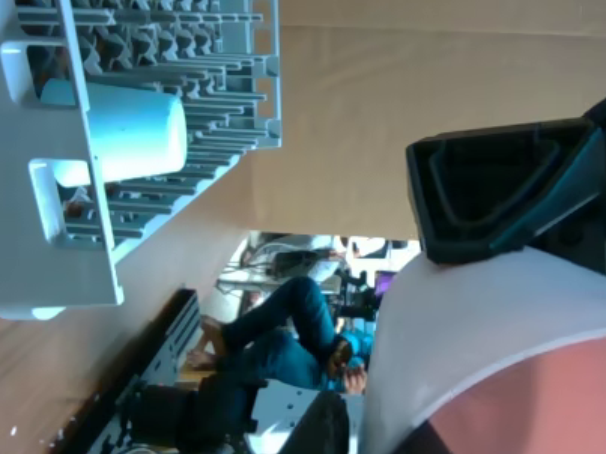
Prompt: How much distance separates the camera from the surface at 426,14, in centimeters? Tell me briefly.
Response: Measured from the camera, the surface at 426,14 is 81.4 cm away.

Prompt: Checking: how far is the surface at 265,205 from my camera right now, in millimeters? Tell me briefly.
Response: The surface at 265,205 has a depth from the camera of 1034 mm.

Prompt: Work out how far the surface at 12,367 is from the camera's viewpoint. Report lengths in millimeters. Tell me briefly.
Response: The depth of the surface at 12,367 is 414 mm.

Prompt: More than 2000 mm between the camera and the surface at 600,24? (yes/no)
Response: No

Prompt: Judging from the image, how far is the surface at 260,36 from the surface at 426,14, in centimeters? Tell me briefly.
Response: Taking depth into account, the surface at 260,36 and the surface at 426,14 are 28.8 cm apart.

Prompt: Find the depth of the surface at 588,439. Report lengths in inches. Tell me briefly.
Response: The depth of the surface at 588,439 is 4.2 in.

